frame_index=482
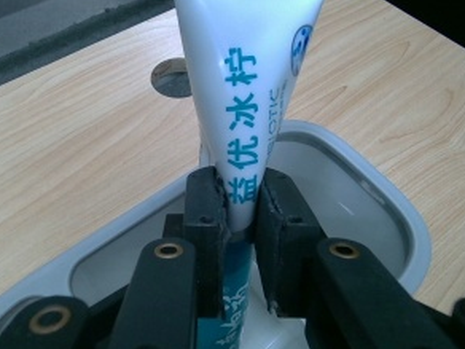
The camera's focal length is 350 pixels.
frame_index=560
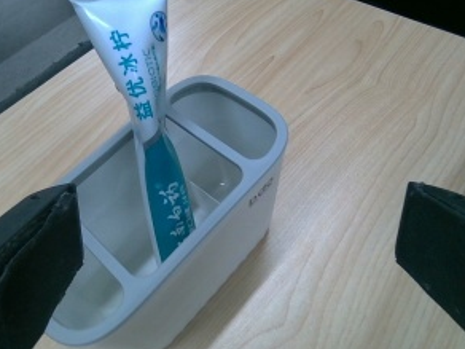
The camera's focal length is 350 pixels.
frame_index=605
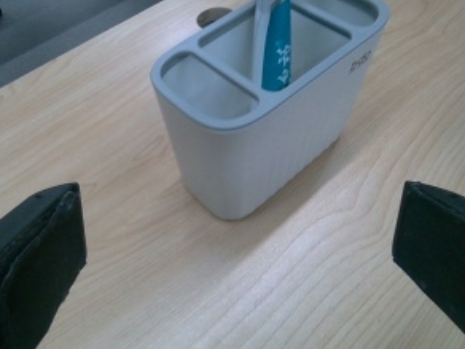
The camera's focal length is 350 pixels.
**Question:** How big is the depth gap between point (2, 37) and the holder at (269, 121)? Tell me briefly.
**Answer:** With the holder at (269, 121) set to zero depth, point (2, 37) sits at 48.8 inches.

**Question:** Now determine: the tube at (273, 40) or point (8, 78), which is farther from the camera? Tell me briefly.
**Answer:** Depth comparison of the tube at (273, 40) and point (8, 78): the farther is point (8, 78).

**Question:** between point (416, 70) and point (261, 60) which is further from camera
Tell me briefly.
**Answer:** For point (416, 70) versus point (261, 60), the deeper object is point (416, 70).

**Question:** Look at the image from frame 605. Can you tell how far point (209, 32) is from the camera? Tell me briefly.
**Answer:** From where the picture was taken, point (209, 32) is about 8.5 inches away.

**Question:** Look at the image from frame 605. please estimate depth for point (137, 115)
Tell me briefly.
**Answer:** The range from the camera to point (137, 115) is 13.1 inches.

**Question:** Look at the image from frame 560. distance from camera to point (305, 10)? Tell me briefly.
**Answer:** The camera is separated from point (305, 10) by 16.5 inches.

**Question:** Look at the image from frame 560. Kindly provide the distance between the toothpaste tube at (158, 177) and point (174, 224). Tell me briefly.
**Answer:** The real-world distance between the toothpaste tube at (158, 177) and point (174, 224) is approximately 1.2 inches.

